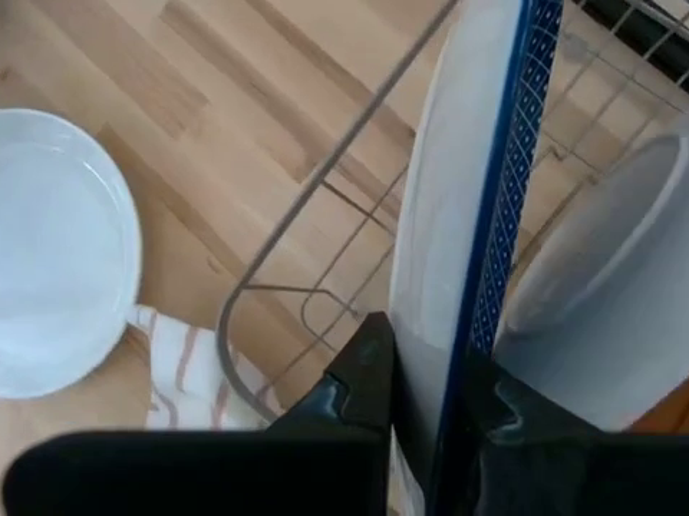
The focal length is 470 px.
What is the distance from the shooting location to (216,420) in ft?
0.938

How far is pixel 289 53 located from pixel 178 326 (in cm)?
22.2

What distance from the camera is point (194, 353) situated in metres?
0.290

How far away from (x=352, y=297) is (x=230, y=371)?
10.7cm

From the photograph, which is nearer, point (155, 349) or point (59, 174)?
point (155, 349)

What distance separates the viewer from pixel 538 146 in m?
0.330

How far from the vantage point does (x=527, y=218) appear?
0.330 metres

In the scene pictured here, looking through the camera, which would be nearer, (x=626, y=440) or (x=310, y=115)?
(x=626, y=440)

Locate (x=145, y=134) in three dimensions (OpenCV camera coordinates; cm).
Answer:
(-16.3, -10.2, 38.6)

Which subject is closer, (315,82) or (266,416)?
(266,416)

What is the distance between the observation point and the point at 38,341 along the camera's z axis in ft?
1.327

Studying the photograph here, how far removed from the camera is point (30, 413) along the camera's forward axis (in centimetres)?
40.7

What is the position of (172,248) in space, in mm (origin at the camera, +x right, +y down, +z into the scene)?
(-139, -8, 382)

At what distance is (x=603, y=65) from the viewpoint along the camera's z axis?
12.64 inches

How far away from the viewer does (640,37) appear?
31.3 cm

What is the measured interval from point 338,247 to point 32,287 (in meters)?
0.271

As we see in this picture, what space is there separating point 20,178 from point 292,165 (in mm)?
244

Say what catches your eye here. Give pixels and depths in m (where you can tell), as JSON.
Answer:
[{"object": "pale underside", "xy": [464, 215], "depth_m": 0.075}, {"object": "white dish", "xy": [645, 287]}]
